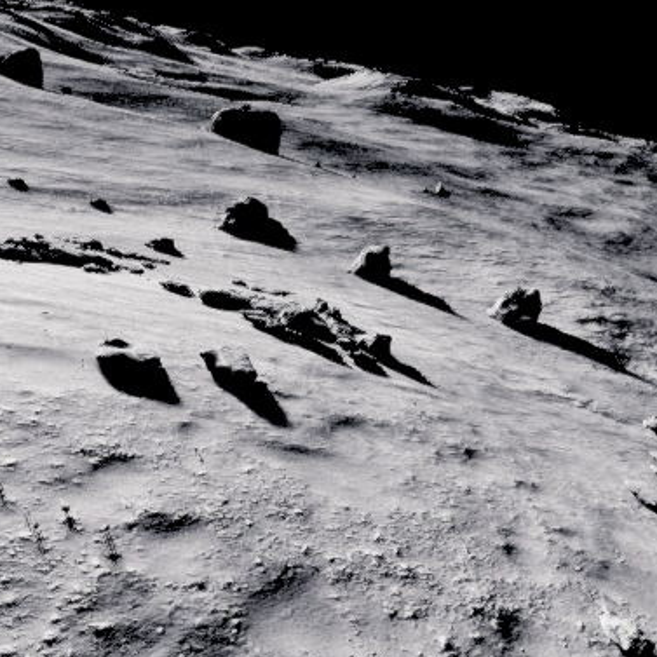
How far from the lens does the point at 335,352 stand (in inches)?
530

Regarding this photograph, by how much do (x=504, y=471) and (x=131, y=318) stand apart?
7.33 m

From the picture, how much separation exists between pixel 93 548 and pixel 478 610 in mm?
3505

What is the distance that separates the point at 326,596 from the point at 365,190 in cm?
6833

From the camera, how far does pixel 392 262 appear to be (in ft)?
130

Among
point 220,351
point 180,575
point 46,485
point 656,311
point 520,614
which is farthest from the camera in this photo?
point 656,311

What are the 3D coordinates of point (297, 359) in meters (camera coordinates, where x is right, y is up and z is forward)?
(-0.64, -0.64, 11.61)

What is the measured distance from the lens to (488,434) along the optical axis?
426 inches

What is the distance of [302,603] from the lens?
182 inches

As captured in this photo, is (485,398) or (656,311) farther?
(656,311)

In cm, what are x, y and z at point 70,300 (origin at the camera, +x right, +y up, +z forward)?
(-504, 56, 1096)

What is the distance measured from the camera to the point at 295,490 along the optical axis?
6242 mm

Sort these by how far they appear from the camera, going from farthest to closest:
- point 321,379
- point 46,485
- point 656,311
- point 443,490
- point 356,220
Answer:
point 356,220, point 656,311, point 321,379, point 443,490, point 46,485

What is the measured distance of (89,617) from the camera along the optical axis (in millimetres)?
3820

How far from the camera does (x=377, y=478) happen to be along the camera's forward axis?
720 cm

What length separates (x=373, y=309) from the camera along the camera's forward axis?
24605 millimetres

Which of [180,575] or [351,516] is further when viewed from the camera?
[351,516]

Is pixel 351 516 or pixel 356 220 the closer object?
pixel 351 516

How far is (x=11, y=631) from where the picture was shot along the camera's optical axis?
3537 mm

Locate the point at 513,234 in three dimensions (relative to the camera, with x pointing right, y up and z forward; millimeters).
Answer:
(21513, 11003, 64315)

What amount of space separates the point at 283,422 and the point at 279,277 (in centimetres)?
1944

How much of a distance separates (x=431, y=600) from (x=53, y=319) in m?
7.41

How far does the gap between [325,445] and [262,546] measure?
8.70 feet
